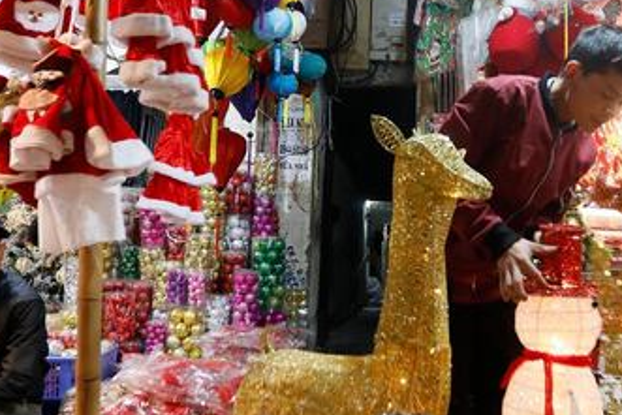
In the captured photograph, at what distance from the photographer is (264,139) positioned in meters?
6.25

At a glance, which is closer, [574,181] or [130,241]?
[574,181]

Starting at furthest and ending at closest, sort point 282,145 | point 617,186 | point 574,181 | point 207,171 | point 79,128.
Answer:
1. point 282,145
2. point 617,186
3. point 207,171
4. point 574,181
5. point 79,128

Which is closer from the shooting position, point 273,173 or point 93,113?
point 93,113

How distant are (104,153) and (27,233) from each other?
518cm

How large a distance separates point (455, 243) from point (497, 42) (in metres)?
1.61

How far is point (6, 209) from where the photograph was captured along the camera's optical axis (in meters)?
6.72

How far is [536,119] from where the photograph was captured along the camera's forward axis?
6.80 ft

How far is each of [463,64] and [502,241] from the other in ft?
9.48

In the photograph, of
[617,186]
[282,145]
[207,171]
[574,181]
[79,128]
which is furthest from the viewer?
[282,145]

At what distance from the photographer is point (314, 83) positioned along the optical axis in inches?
236

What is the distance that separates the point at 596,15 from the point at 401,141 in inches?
89.8

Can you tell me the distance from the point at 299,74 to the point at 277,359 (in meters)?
3.27

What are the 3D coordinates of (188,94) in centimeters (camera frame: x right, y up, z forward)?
(-30, 29, 187)

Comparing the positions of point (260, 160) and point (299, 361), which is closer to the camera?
point (299, 361)

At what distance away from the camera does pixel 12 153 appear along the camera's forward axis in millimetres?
1584

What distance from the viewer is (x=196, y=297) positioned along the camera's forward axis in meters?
5.34

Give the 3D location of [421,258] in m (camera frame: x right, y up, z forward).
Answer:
(0.26, -0.12, 1.60)

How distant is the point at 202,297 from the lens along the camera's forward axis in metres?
5.35

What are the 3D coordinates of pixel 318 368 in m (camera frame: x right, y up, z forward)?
(0.03, -0.40, 1.75)

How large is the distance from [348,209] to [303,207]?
3.80 metres

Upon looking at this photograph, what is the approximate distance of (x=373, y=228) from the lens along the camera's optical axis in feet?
50.7

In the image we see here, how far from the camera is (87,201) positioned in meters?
1.61
